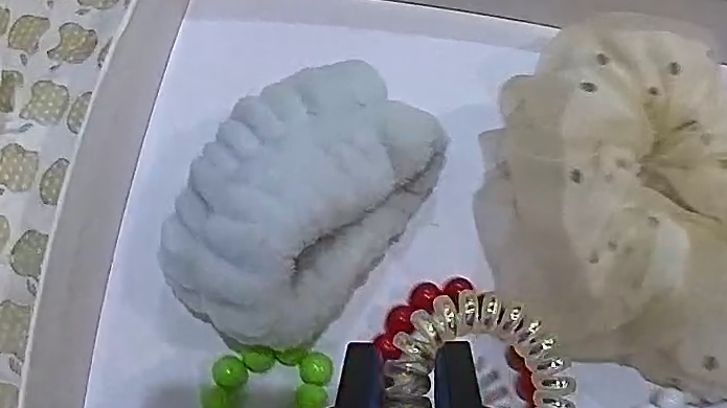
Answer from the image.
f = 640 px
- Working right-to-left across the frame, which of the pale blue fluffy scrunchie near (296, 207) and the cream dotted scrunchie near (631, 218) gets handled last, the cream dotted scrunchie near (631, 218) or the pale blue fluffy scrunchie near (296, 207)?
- the pale blue fluffy scrunchie
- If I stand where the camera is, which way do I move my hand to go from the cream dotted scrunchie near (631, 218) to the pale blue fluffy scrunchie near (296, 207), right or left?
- left
